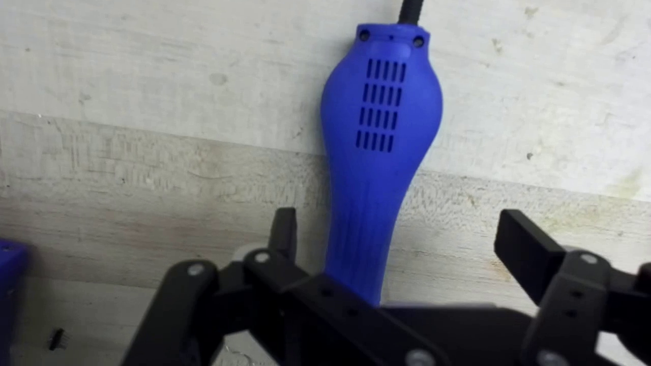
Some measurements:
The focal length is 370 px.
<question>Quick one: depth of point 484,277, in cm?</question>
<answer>23.0</answer>
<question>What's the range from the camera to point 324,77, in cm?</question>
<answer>18.9</answer>
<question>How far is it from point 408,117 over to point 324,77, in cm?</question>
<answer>5.4</answer>
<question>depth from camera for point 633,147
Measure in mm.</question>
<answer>212</answer>
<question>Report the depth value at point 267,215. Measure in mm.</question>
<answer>208</answer>
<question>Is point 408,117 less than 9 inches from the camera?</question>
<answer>yes</answer>
